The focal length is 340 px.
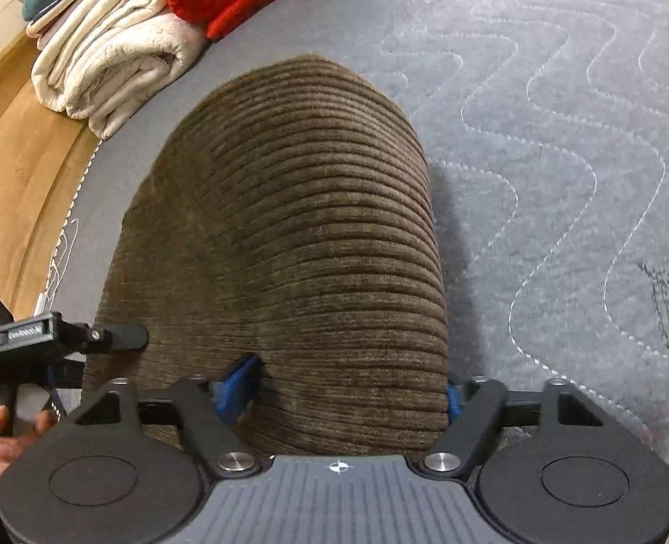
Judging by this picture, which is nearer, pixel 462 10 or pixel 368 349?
pixel 368 349

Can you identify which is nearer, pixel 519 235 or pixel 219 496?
pixel 219 496

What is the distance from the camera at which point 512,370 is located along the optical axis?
15.3 cm

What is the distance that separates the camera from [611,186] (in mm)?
151

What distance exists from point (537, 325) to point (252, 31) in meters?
0.73

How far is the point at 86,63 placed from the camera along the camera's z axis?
2.209 ft

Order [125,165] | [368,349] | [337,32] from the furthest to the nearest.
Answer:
[125,165], [337,32], [368,349]

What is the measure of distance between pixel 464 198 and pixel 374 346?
0.14m

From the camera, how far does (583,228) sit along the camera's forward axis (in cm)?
15.5

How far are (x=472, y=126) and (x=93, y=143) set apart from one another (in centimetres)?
125.7

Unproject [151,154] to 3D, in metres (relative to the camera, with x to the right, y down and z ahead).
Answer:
(-0.360, -0.231, 0.592)

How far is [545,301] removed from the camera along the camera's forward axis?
0.511 feet

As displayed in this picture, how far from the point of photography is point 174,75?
29.11 inches

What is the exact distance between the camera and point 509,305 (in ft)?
0.55

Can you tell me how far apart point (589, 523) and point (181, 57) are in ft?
3.13

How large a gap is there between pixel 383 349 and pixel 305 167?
0.07 m

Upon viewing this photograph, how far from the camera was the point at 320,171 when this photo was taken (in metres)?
0.12

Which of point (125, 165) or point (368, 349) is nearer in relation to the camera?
point (368, 349)

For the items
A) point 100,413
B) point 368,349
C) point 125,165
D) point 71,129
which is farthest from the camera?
point 71,129

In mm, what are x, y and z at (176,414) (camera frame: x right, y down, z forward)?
(-41, 37, 79)

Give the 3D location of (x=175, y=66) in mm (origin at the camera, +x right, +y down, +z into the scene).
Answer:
(-405, -526, 712)

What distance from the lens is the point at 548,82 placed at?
196 millimetres

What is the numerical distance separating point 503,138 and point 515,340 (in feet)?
0.44
